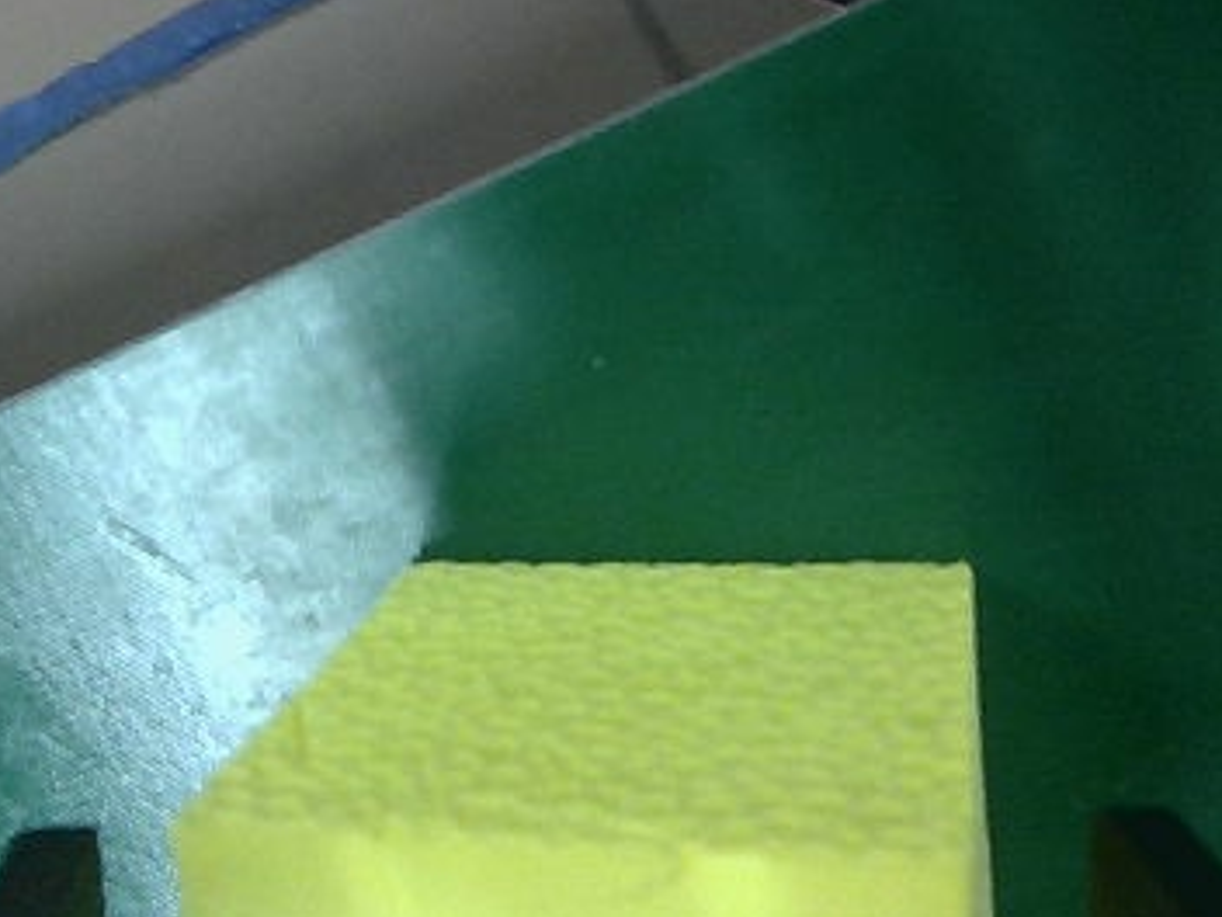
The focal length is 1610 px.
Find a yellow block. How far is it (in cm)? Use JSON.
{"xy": [602, 835], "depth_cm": 11.9}
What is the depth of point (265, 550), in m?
0.183
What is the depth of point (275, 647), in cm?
18.4
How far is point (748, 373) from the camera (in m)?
0.164
